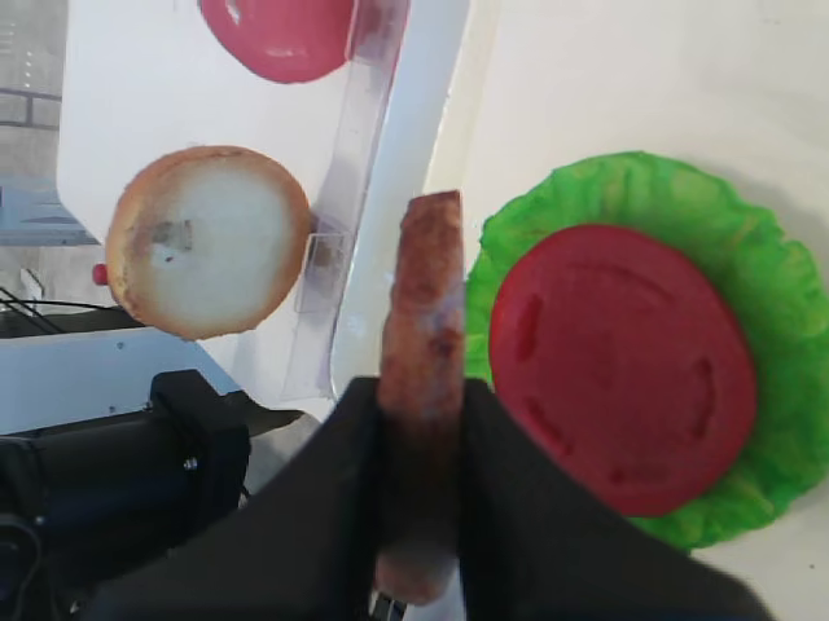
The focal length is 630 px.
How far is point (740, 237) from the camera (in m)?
0.167
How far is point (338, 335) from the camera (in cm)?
28.8
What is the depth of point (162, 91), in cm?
45.2
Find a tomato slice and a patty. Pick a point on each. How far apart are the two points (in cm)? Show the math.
Tomato slice: pixel (622, 370), depth ≈ 18.4 cm
Patty: pixel (424, 298), depth ≈ 11.1 cm
Difference across the image ≈ 6.2 cm
Depth difference = 18.4 - 11.1 = 7.3 cm
Total distance = sqrt(difference across the image^2 + depth difference^2) = sqrt(6.2^2 + 7.3^2) = 9.6 cm
